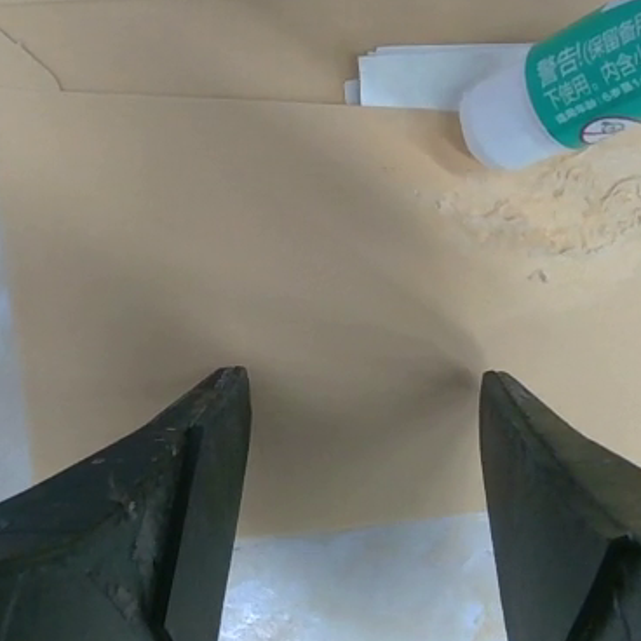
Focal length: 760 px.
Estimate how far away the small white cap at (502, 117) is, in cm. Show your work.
Actual size: about 1.7 cm
Opposite edges: (484, 80), (525, 164)
Size in the image = sqrt((525 - 484)^2 + (164 - 80)^2) = 93 px
Depth = focal length * actual size / size in the image = 760 * 1.7 / 93 = 13.9 cm
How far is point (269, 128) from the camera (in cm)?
14.8
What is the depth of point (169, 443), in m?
0.10
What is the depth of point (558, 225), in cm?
15.7
